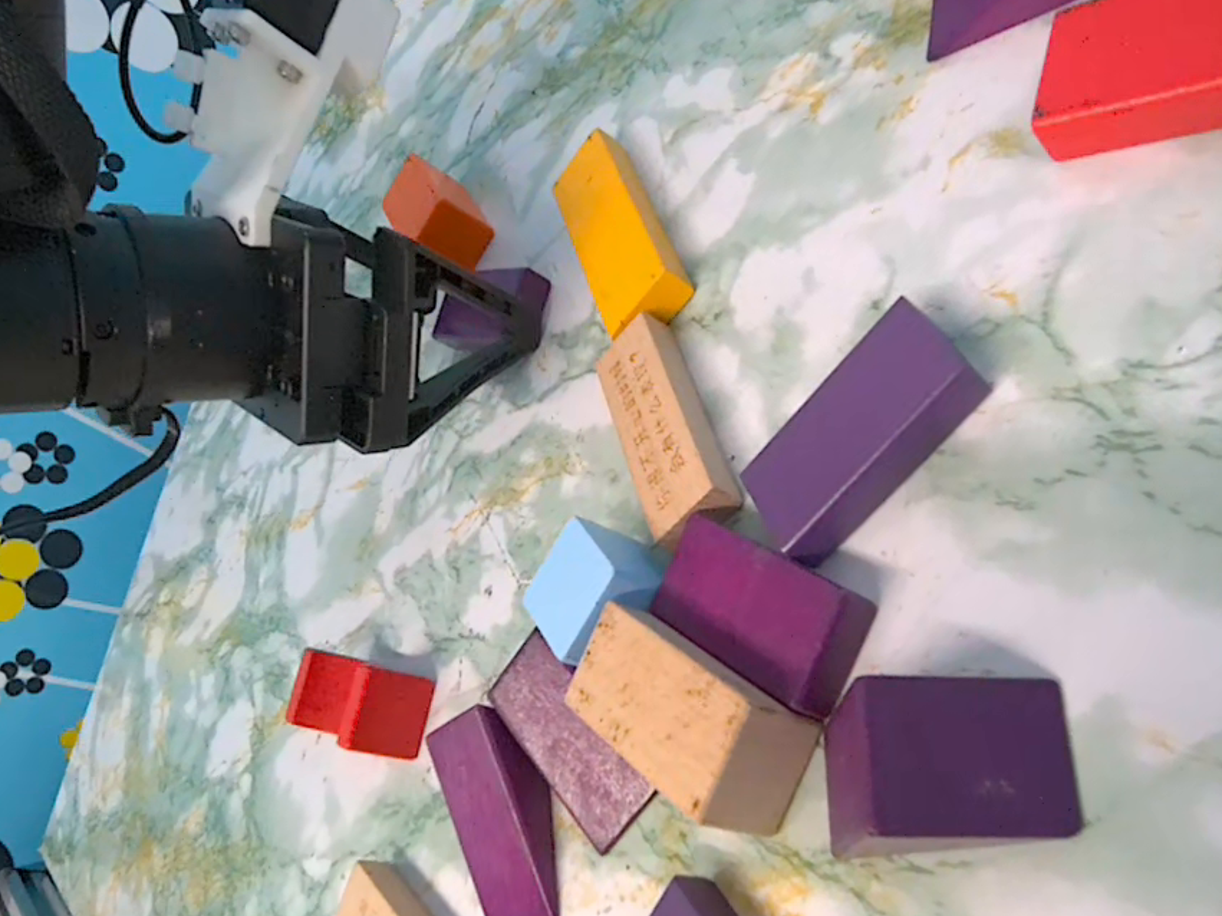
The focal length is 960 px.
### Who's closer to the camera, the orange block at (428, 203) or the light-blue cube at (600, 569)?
The light-blue cube.

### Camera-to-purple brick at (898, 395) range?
22.5 cm.

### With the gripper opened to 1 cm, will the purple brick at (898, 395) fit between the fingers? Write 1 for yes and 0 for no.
0

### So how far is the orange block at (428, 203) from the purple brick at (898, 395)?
25.6 cm.

